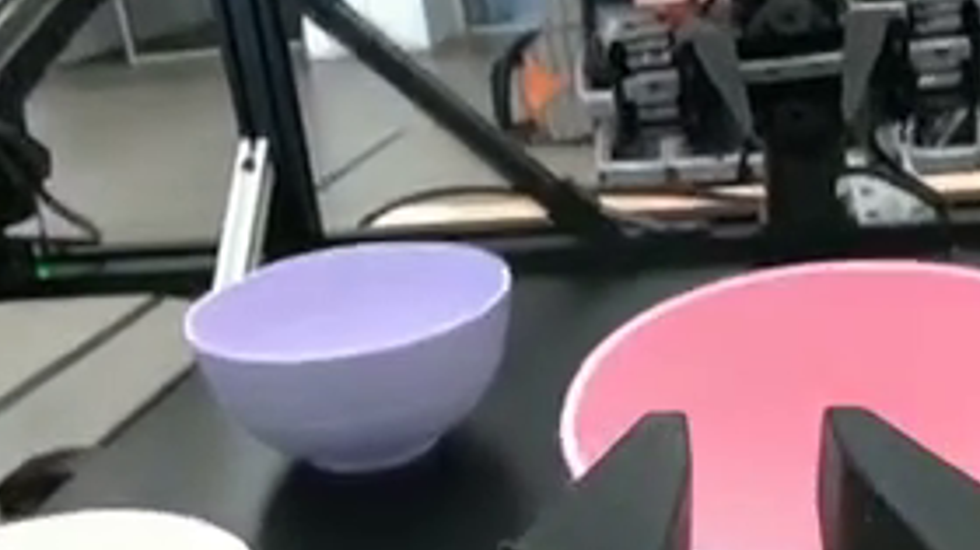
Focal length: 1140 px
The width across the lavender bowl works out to 5 inches.
